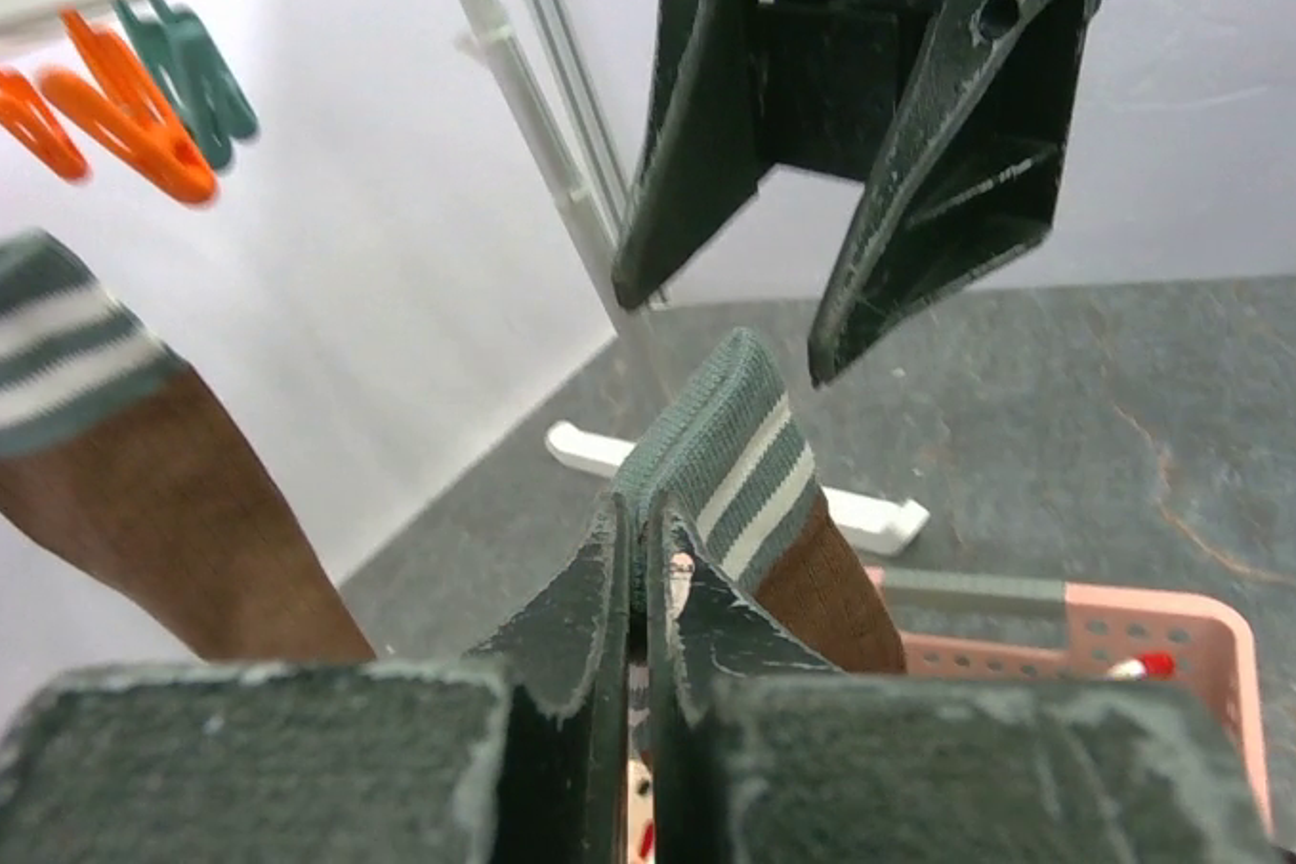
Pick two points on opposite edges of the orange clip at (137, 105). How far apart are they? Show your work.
Physical size ≈ 2.6 cm
Edges: (104, 146), (156, 84)
Size in the image = √((156 - 104)² + (146 - 84)²) = 81 px
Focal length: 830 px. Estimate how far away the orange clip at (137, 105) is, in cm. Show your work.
Depth = focal length × physical size / size in the image = 830 × 2.6 / 81 = 26.6 cm
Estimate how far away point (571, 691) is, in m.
0.067
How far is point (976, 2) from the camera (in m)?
0.166
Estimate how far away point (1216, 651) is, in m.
0.318
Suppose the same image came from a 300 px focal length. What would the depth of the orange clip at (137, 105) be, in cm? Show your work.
Depth = focal length × physical size / size in the image = 300 × 2.6 / 81 = 9.6 cm
